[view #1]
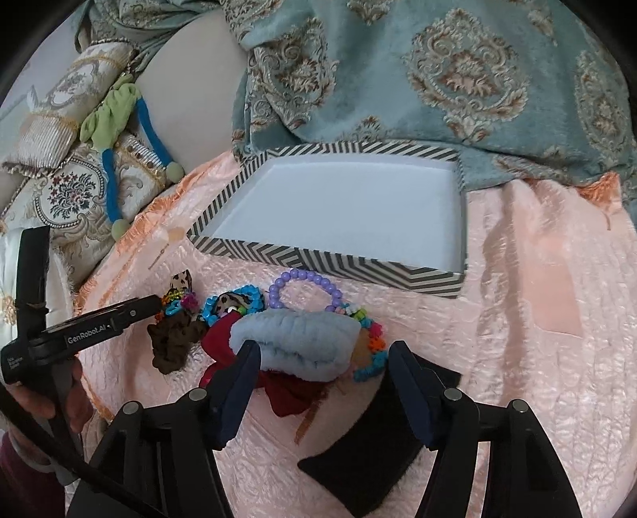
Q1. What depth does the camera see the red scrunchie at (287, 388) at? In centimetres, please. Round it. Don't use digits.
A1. Sixteen centimetres

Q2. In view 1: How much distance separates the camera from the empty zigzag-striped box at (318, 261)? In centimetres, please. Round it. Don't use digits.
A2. Twenty-two centimetres

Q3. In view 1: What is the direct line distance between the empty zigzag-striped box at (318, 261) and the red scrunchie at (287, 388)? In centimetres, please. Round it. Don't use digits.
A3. Eleven centimetres

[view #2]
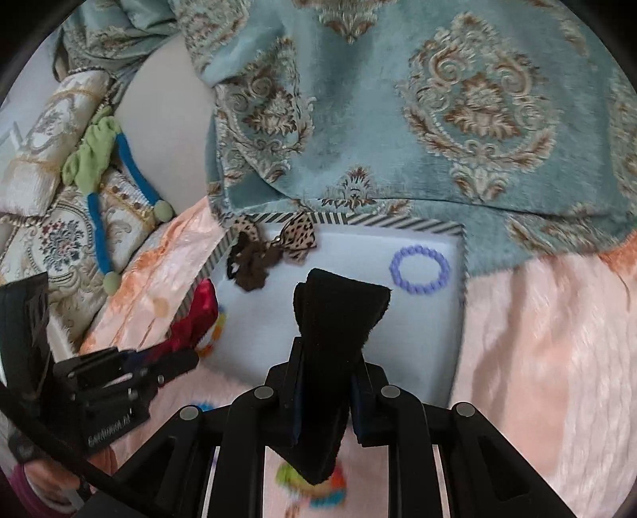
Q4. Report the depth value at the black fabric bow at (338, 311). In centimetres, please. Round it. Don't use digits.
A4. Eleven centimetres

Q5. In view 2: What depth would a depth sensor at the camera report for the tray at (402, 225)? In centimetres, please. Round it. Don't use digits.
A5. Twenty-seven centimetres

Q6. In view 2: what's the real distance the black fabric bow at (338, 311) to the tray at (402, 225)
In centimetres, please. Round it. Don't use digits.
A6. Twenty centimetres

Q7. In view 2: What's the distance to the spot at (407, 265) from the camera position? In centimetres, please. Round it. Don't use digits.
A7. Twenty-seven centimetres

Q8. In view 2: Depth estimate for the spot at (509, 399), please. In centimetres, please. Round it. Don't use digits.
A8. Fourteen centimetres

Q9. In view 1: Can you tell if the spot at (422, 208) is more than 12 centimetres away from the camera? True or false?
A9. True

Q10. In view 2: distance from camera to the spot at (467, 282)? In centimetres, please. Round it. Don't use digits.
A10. Twenty centimetres

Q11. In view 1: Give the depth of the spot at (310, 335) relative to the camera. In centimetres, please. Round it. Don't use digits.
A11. Fourteen centimetres

